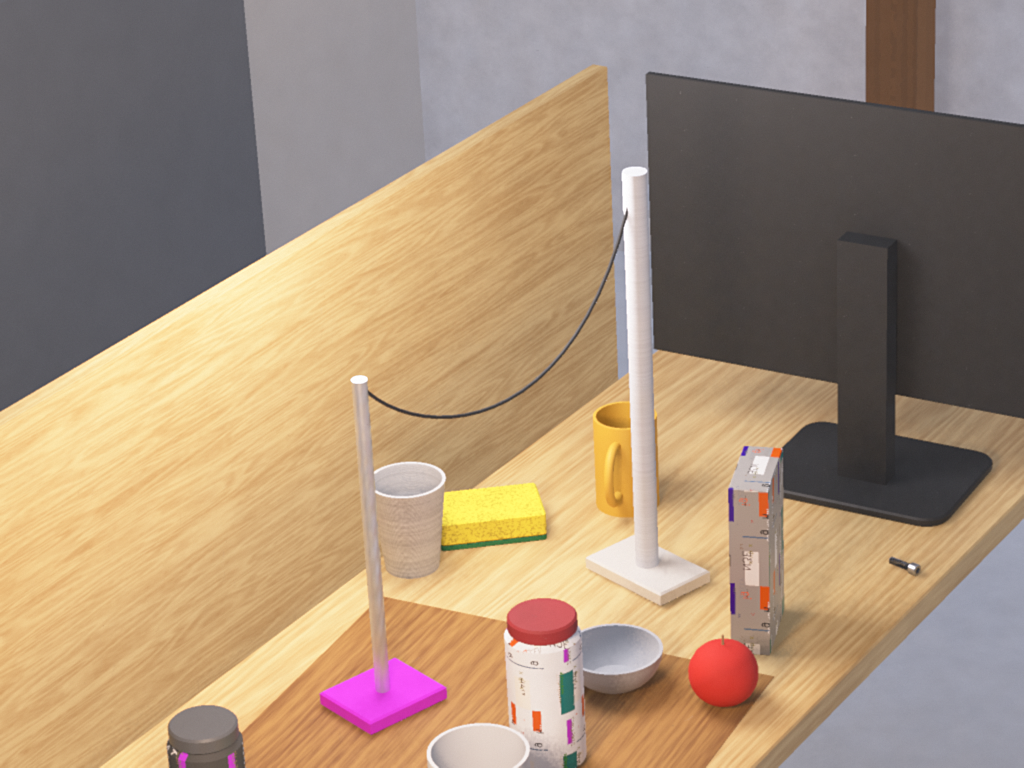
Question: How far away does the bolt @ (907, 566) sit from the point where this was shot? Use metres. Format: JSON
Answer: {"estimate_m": 2.99}

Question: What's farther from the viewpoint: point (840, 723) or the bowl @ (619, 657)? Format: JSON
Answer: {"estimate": "point (840, 723)"}

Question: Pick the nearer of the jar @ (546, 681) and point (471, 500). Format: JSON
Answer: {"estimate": "jar @ (546, 681)"}

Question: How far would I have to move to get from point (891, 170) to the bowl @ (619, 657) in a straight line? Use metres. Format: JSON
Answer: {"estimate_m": 0.58}

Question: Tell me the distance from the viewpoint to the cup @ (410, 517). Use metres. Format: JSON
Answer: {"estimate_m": 2.99}

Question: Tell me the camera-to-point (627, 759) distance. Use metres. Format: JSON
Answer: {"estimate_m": 2.71}

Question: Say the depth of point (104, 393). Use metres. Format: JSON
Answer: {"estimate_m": 2.89}

